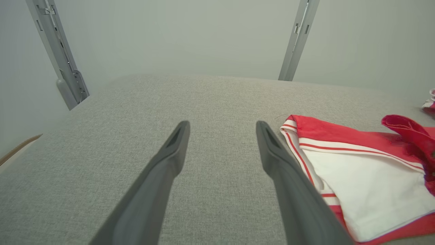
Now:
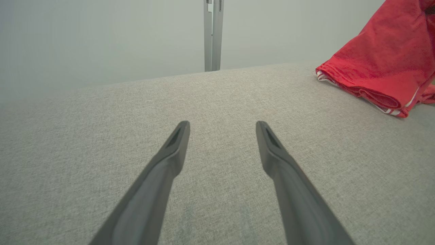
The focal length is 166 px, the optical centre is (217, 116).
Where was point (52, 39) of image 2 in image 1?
[177, 38]
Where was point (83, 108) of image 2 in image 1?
[208, 86]
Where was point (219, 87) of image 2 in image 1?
[297, 92]
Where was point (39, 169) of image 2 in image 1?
[193, 110]
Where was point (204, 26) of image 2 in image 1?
[288, 43]
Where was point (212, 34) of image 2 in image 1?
[293, 51]
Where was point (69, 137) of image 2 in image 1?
[205, 99]
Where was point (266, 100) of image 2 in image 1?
[336, 109]
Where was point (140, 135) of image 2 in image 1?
[246, 108]
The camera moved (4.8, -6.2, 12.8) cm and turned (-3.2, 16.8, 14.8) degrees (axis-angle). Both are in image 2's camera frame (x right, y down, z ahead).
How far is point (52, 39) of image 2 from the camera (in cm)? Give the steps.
In image 1: (177, 38)
Lens distortion: too large to triangulate
Depth by eye ≈ 46.8 cm
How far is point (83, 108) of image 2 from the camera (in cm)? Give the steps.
In image 1: (208, 86)
Lens distortion: small
With the camera's turn undone = (208, 86) rotated by (3.2, -16.8, -14.8) degrees = (148, 84)
Shift in x = 148 − 83 = 65 px
Pixels from centre = 148 − 217 = -69 px
Depth = (focal length × move right − pixels from centre × move ahead) / shift = (166 × 4.8 − (-69) × 12.8) / 65 = (796.8 − (-883.2)) / 65 = 1680 / 65 = 25.8 cm
